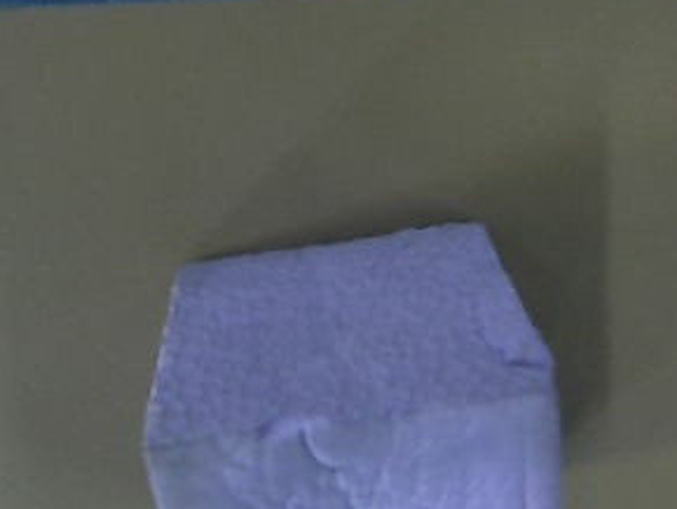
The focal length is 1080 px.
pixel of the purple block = (366, 489)
